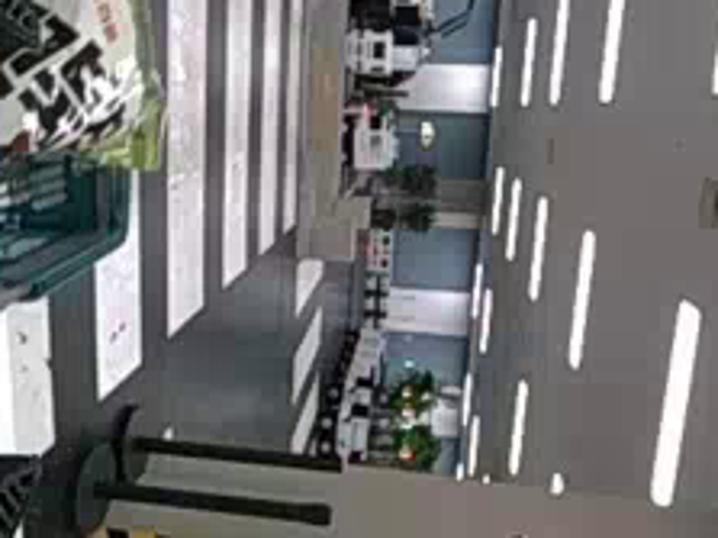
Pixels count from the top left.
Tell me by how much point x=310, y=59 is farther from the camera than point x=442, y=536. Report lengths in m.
about 3.95 metres

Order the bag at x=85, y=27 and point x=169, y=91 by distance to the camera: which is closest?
the bag at x=85, y=27

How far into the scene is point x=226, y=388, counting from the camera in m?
about 4.46 metres

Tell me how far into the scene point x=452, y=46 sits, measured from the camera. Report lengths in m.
about 14.36 metres

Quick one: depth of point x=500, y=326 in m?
about 11.33 metres

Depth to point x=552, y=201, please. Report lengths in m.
about 8.20 metres

